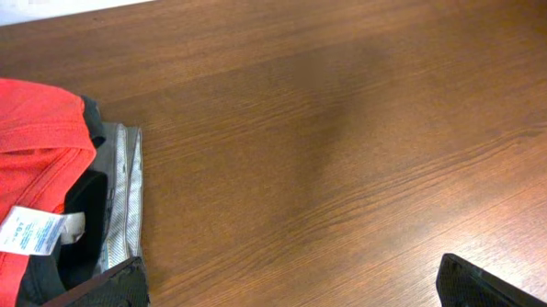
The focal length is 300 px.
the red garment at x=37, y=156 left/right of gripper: Left.
